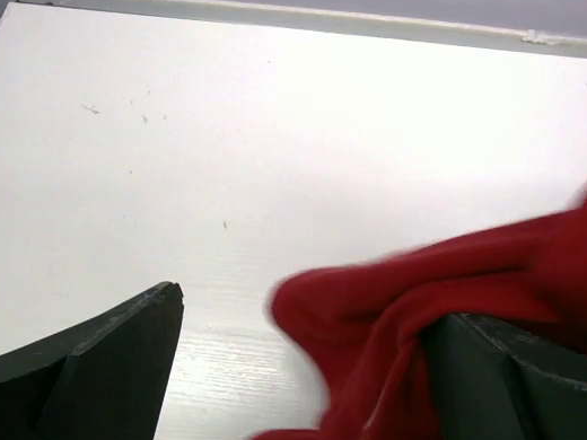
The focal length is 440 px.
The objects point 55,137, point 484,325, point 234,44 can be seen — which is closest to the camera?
point 484,325

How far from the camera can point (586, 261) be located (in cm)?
11.0

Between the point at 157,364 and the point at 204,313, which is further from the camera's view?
the point at 204,313

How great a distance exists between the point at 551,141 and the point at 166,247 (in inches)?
15.51

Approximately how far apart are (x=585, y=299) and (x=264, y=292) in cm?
29.3

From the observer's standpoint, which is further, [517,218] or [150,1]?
[150,1]

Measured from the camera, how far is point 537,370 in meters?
0.070

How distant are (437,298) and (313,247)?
0.273 m

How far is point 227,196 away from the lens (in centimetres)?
41.6

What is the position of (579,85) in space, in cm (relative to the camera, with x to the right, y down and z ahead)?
(31.3, -14.8, 47.1)

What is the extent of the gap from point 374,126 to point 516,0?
22.4 cm

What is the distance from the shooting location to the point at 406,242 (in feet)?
1.305

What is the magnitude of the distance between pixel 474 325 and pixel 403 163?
13.72 inches

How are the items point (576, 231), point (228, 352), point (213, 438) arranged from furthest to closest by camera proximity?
point (228, 352)
point (213, 438)
point (576, 231)

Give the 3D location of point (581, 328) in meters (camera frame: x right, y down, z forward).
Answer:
(0.075, 0.028, 0.109)

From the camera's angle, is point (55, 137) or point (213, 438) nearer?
point (213, 438)

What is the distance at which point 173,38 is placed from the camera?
49.5cm

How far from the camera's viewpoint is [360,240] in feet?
1.305

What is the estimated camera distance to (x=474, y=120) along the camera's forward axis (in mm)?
453

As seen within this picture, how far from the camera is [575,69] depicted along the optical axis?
1.576 ft

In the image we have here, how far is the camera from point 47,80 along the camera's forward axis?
472 mm

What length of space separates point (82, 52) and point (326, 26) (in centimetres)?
26.6

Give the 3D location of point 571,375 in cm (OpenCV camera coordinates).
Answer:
(4.5, 2.5, 6.7)
